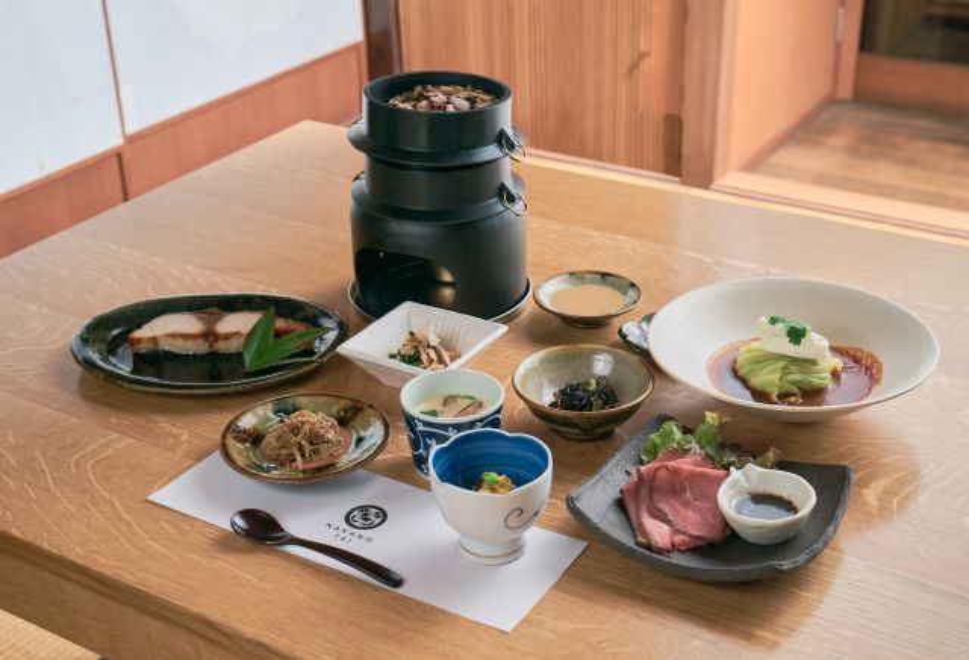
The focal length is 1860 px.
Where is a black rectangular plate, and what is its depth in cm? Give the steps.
Pixel: (712, 557)
Edge pixels: (570, 509), (836, 530)
Apparent span = √((836 − 570)² + (530 − 509)²) = 267 px
Actual span ≈ 19.3 cm
Distance = focal length × actual span ÷ apparent span = 1860 × 19.3 ÷ 267 = 134.4 cm
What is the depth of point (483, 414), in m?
1.424
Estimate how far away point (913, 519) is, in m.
1.380
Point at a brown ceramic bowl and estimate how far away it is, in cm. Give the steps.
Pixel: (580, 370)
Edge pixels: (512, 385), (651, 388)
Apparent span = √((651 − 512)² + (388 − 385)²) = 139 px
Actual span ≈ 11.4 cm
Distance = focal length × actual span ÷ apparent span = 1860 × 11.4 ÷ 139 = 152.5 cm
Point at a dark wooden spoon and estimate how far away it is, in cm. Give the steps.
Pixel: (280, 536)
Edge pixels: (232, 516), (403, 582)
Apparent span = √((403 − 232)² + (582 − 516)²) = 183 px
Actual span ≈ 13.6 cm
Distance = focal length × actual span ÷ apparent span = 1860 × 13.6 ÷ 183 = 138.2 cm
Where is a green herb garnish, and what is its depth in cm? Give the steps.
Pixel: (703, 444)
Edge pixels: (648, 438), (778, 454)
Apparent span = √((778 − 648)² + (454 − 438)²) = 131 px
Actual span ≈ 10.1 cm
Distance = focal length × actual span ÷ apparent span = 1860 × 10.1 ÷ 131 = 143.4 cm
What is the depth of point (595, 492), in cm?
138.6
